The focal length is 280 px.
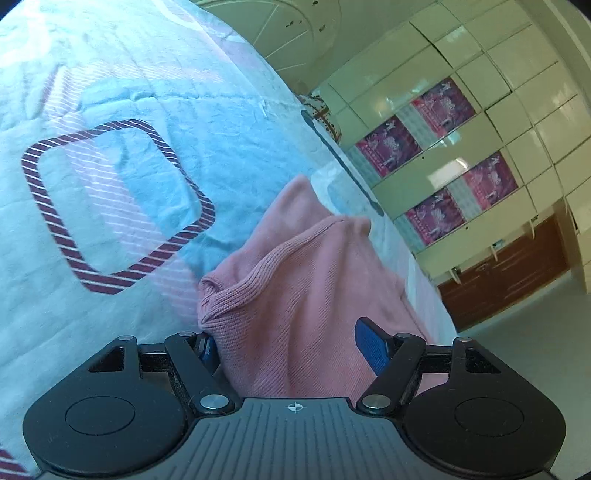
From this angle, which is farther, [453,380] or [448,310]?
[448,310]

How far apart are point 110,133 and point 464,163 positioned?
8.100 ft

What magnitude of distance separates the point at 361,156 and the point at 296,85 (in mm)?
863

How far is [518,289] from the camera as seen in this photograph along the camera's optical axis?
260.1 cm

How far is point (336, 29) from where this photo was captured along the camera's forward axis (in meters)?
1.190

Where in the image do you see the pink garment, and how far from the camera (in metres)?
(296, 280), 0.180 metres

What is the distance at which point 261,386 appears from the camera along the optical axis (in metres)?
0.127

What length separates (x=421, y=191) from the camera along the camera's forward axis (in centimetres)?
218.9

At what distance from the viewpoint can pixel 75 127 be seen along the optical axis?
0.115 meters

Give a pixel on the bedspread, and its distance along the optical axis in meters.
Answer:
(111, 177), 0.127 meters

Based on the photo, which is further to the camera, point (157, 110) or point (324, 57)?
point (324, 57)

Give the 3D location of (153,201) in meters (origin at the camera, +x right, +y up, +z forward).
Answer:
(-0.083, 0.033, 0.145)

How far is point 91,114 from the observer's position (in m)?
0.128

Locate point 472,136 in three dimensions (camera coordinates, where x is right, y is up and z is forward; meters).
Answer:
(1.458, 1.002, 1.804)

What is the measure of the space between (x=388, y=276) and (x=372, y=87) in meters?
2.197

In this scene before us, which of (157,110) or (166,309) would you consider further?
(157,110)

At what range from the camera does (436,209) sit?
2208 mm

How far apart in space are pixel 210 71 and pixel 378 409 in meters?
0.365

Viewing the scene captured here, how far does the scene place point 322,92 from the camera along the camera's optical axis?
208.5 cm
